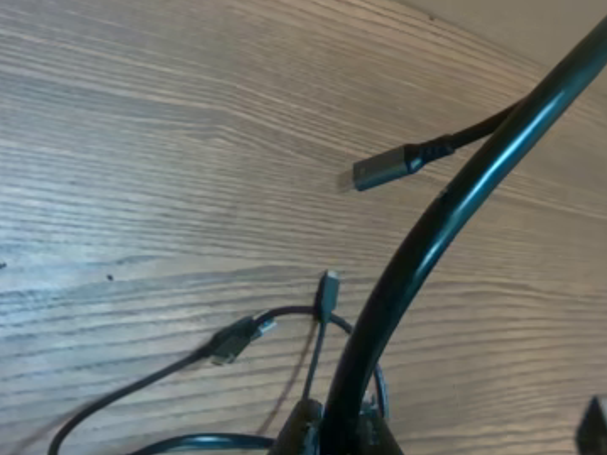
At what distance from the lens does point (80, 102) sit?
32.7cm

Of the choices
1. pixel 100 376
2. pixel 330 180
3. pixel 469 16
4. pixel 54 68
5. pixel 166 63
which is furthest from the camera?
pixel 469 16

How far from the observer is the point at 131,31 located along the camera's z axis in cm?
35.4

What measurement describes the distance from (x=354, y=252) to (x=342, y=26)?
19.0 centimetres

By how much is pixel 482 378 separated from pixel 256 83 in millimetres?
300

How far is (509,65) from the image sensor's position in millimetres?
573

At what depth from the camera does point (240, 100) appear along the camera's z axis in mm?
386

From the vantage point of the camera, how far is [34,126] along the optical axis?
311 mm

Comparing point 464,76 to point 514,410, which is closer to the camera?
point 514,410

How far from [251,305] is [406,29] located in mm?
297

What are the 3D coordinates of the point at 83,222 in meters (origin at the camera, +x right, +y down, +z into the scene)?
(-0.121, -0.003, 0.314)

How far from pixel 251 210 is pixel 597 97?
1.717 feet

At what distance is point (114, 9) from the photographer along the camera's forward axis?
0.35 meters

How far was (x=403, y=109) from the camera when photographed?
469 millimetres

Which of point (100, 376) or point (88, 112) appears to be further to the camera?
point (88, 112)

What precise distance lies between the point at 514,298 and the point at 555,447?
5.57 inches

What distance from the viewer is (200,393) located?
0.33 meters

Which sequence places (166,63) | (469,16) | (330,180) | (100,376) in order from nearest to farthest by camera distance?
(100,376) → (166,63) → (330,180) → (469,16)

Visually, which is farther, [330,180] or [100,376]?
[330,180]

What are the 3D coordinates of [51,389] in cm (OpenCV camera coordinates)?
(-12.7, 8.3, 28.7)

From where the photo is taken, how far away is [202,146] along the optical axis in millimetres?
362

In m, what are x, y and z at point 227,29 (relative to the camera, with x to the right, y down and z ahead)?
(-0.052, -0.139, 0.393)

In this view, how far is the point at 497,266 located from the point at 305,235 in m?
0.21
